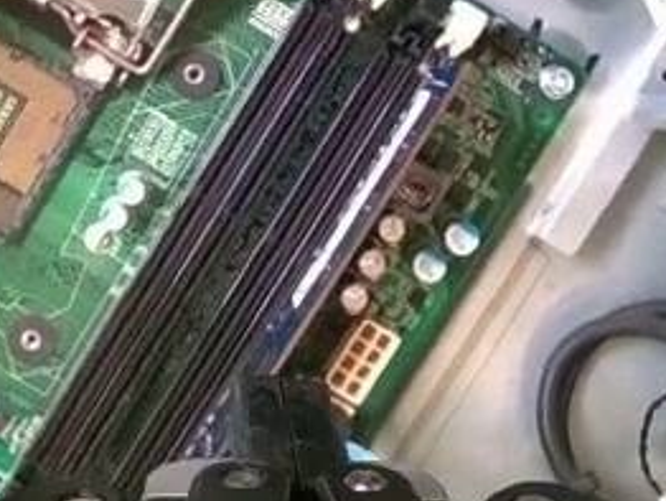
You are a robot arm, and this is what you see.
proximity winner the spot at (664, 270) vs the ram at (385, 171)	The ram at (385, 171).
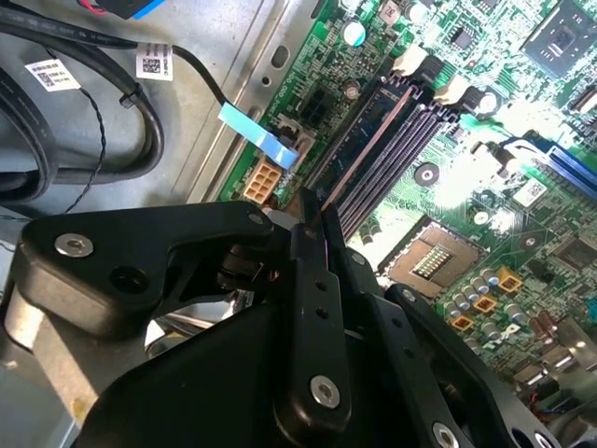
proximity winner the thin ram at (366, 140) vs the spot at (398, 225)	The thin ram at (366, 140).
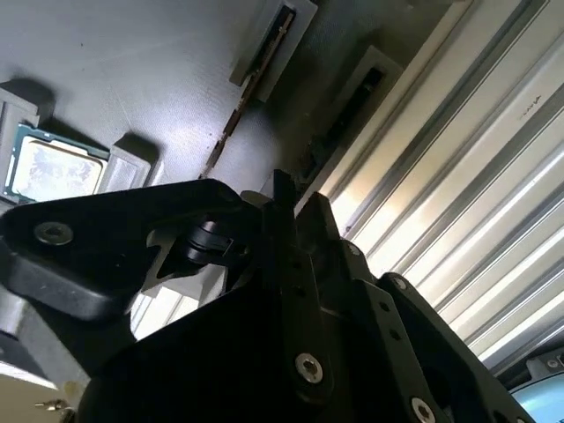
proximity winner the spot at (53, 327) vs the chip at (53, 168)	The spot at (53, 327).
